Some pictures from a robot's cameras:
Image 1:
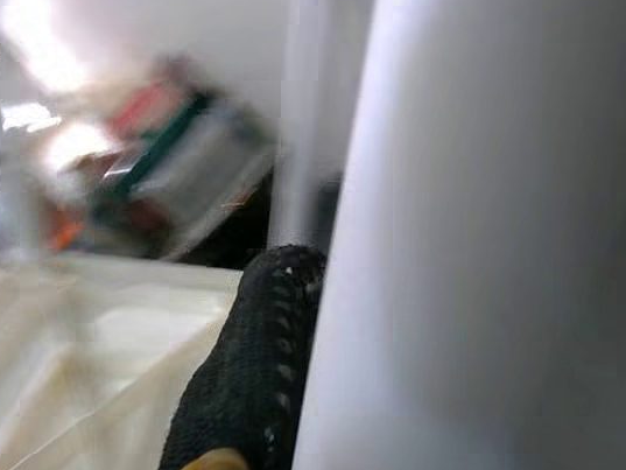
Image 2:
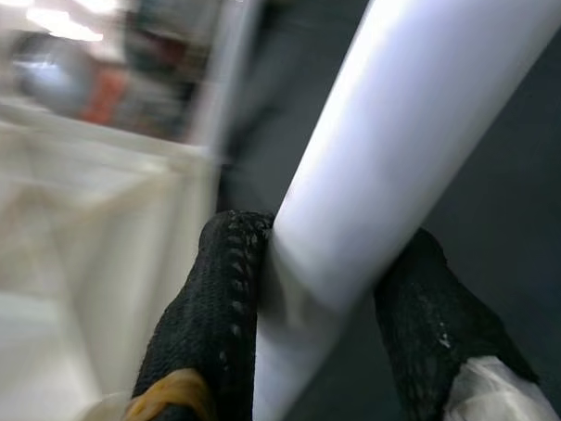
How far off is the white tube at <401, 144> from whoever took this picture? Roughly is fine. 6 cm
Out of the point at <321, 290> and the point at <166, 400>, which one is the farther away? The point at <321, 290>
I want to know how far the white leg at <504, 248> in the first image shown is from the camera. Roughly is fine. 6 cm
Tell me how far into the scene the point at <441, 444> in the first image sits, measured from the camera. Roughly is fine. 7 cm
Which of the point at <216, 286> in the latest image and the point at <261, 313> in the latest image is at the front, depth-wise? The point at <216, 286> in the latest image
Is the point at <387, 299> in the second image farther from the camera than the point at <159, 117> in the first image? No
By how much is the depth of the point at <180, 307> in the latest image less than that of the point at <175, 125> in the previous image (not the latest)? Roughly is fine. 86 cm
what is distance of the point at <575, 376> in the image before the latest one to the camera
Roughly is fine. 7 cm
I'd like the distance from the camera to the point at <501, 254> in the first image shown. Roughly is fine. 6 cm
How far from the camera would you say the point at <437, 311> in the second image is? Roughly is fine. 6 cm
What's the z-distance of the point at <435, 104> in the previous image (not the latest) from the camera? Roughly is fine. 6 cm
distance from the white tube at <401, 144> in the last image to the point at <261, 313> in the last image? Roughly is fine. 5 cm
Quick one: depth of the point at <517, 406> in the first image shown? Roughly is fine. 7 cm
